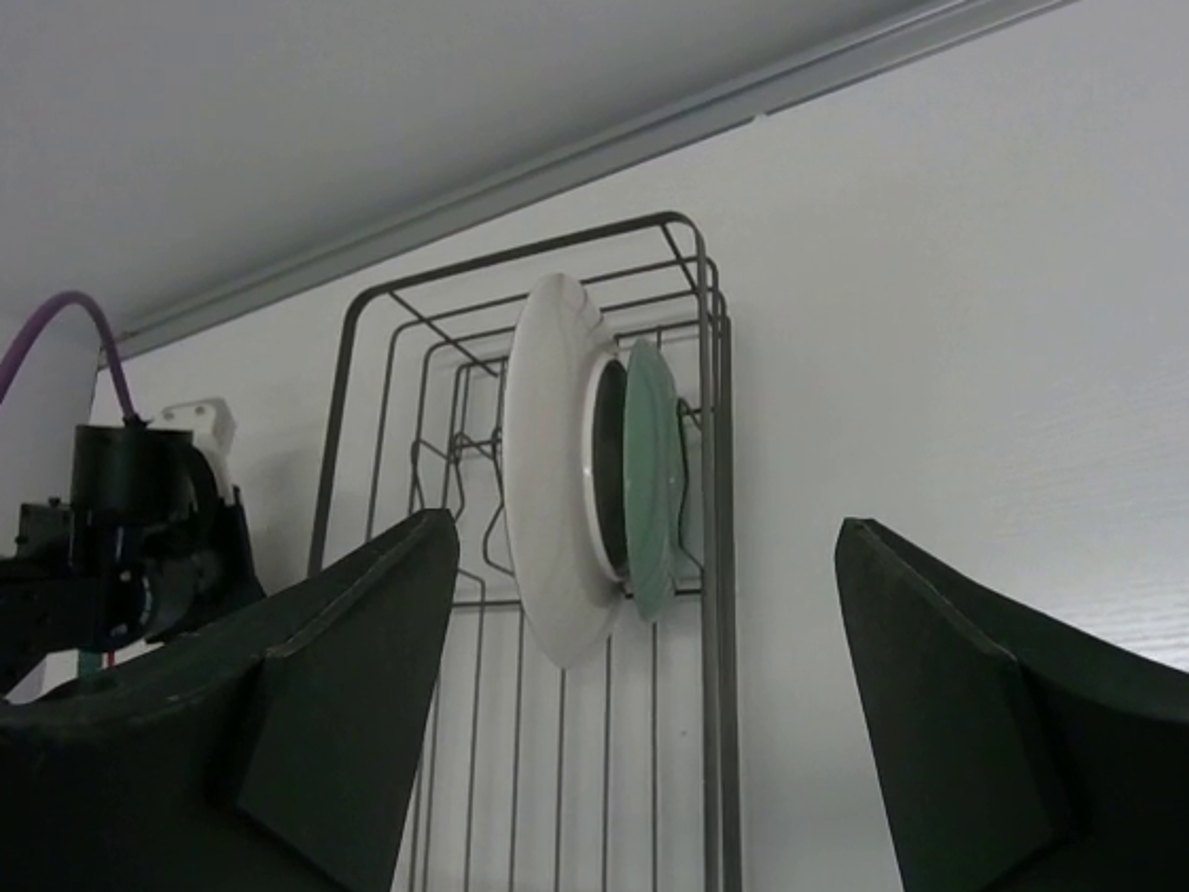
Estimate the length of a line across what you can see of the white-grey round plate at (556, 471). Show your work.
Physical size ≈ 18.7 cm
Edges: (556, 274), (565, 666)
Size in pixels = √((565 − 556)² + (666 − 274)²) = 392 px
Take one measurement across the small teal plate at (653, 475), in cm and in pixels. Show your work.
Physical size ≈ 14.0 cm
Edges: (654, 344), (654, 619)
Size in pixels = 619 − 344 = 275 px
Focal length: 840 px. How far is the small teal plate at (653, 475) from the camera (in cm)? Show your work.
Depth = focal length × physical size / size in pixels = 840 × 14.0 / 275 = 42.8 cm
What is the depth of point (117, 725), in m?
0.06
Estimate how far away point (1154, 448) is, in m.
0.42
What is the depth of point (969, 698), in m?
0.09
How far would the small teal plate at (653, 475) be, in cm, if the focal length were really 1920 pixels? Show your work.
Depth = focal length × physical size / size in pixels = 1920 × 14.0 / 275 = 97.7 cm
